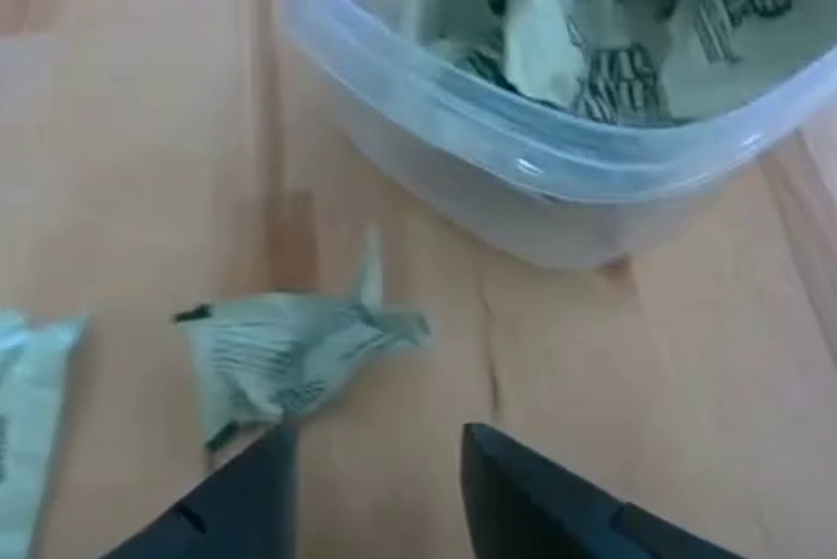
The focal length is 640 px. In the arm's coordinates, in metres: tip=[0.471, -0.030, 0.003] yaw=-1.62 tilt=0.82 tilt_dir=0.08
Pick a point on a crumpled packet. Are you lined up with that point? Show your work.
Crumpled packet: at (289, 354)
Going straight down, the gripper lands at: (396, 473)
Error right in the image ≈ -0.018 m
Error up in the image ≈ 0.020 m
Image right, in the arm's axes = (cos(yaw), sin(yaw)) = (cos(-1.62), sin(-1.62)) = (-0.049, -0.999)
Image up, in the arm's axes = (-sin(yaw), cos(yaw)) = (0.999, -0.049)
Move = error right * image right + error up * image up = -0.018 * (-0.049, -0.999) + 0.020 * (0.999, -0.049) = (0.021, 0.017) m
New position = tip + move = (0.471, -0.030) + (0.021, 0.017) = (0.492, -0.013) m
Length of the move = sqrt(0.021^2 + 0.017^2) = 0.027 m
Lined up (within 0.02 m)? 0.027 >= 0.02, so no
